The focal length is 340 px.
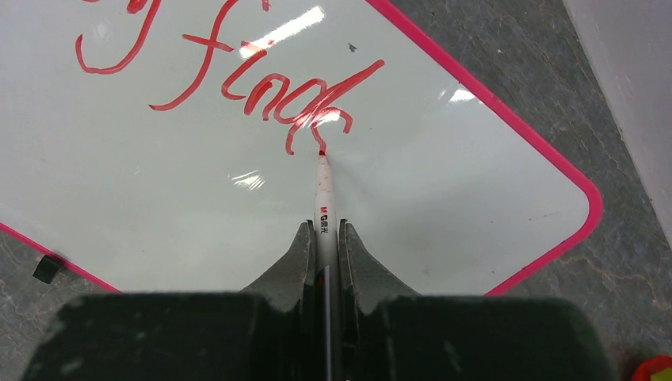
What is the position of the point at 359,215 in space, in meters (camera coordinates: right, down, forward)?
(0.014, 0.014, 0.198)

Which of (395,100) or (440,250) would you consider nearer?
(395,100)

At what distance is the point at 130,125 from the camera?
0.194m

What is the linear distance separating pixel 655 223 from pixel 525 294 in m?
0.234

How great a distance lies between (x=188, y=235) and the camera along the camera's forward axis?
22.7cm

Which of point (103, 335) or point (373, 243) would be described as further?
point (373, 243)

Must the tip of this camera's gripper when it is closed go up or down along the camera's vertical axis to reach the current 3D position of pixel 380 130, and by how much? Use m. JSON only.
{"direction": "up", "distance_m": 0.047}

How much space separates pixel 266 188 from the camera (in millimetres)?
199

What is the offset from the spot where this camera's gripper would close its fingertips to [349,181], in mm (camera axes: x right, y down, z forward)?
(10, -22, 39)

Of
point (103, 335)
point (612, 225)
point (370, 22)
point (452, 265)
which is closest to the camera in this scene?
point (103, 335)

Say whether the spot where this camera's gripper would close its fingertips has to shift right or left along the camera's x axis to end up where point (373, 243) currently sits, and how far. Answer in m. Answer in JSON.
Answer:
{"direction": "right", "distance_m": 0.025}

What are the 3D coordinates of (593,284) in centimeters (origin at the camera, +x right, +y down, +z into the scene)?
(32.9, 11.8, 43.0)

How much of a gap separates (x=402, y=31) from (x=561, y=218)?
0.127m

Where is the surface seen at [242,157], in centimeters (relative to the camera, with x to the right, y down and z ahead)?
(-5.1, -1.9, 19.2)

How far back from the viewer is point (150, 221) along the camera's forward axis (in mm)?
226

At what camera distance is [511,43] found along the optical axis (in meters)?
0.412

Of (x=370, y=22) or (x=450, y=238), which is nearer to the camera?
(x=370, y=22)

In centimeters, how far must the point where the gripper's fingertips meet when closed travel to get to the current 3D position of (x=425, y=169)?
6.3

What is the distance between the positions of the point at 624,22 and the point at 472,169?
0.421m

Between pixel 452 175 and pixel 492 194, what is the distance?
24 millimetres

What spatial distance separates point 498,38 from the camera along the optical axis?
407mm

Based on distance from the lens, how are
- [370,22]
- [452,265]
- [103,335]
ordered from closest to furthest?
1. [103,335]
2. [370,22]
3. [452,265]

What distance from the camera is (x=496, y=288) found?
0.207 m

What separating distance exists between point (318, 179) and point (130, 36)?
11.9 cm

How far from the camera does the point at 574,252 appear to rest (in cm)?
42.4

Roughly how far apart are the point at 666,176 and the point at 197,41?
590mm

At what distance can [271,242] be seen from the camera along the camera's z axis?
8.59 inches
